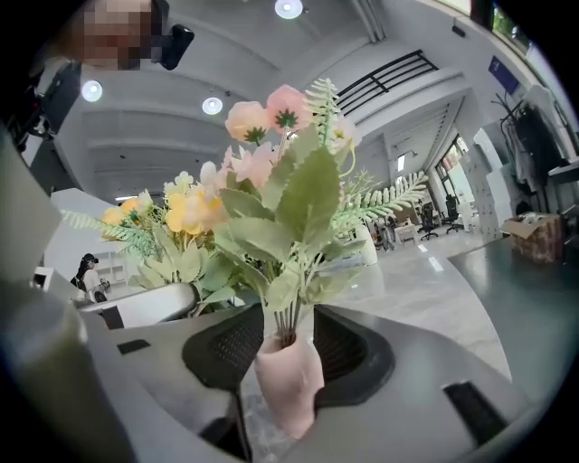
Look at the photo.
1. Please report the distance between the lens and pixel column 399, row 242.
~3.17 m
2. What depth does the camera see pixel column 190, row 145 at?
~3.89 m
3. How far off is pixel column 208, row 128 from whoever took this picture?
~3.64 m
4. Please verify whether the lens is less than 9 m from pixel column 238, row 144.
yes
